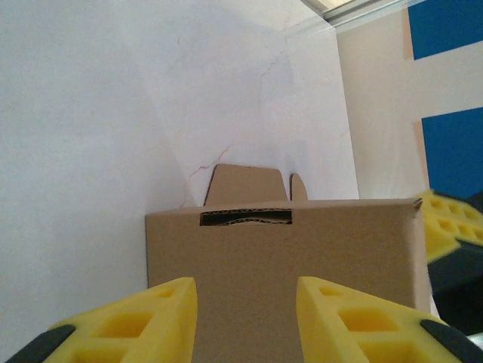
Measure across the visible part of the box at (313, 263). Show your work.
Actual size ≈ 15.9 cm
Edges: (148, 263), (425, 263)
Size in pixels = 425 - 148 = 277 px
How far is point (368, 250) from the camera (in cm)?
13.2
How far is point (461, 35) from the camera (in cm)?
51.7
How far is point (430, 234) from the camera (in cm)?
18.4
